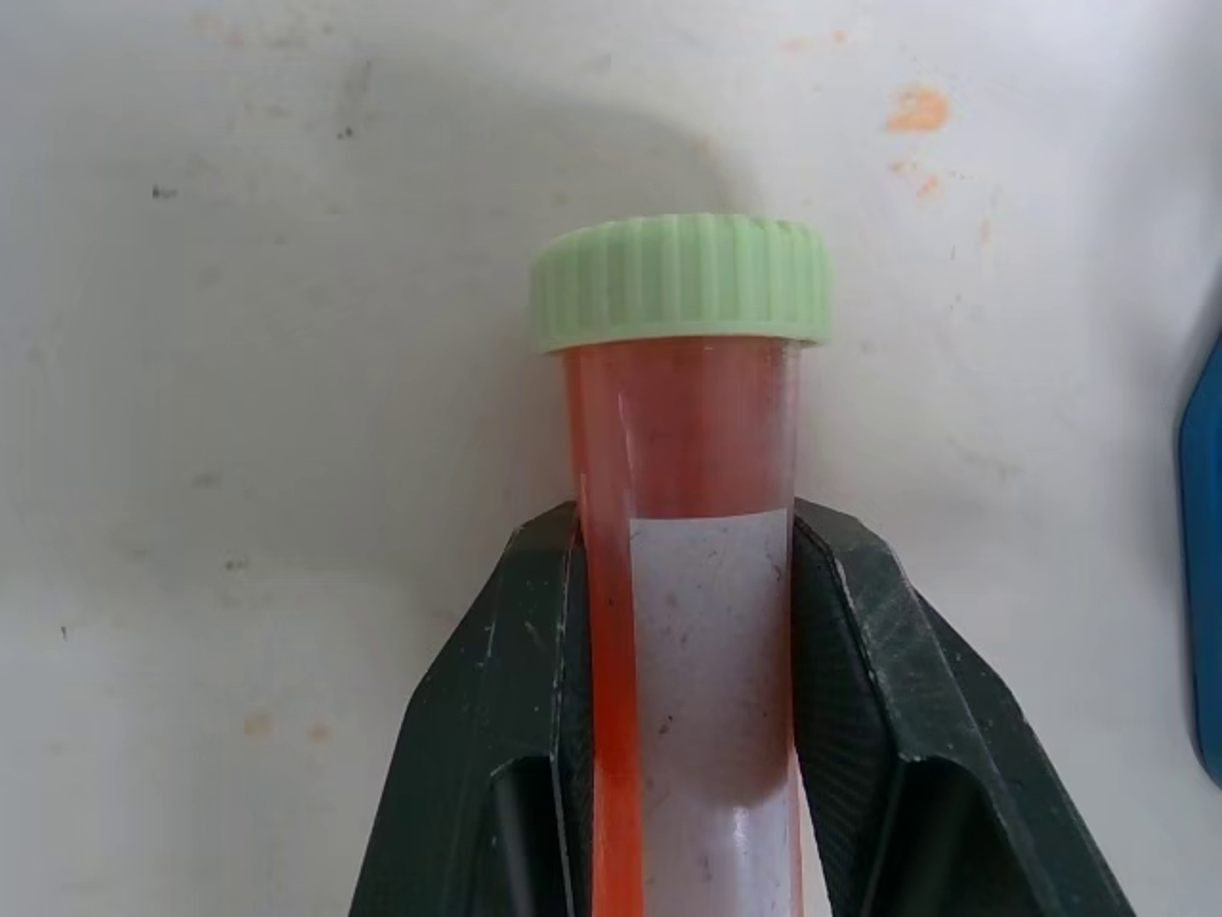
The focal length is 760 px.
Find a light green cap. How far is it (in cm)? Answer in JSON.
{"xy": [694, 276], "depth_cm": 7.3}
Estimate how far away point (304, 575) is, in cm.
9.7
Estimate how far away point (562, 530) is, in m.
0.086
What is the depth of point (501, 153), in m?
0.097
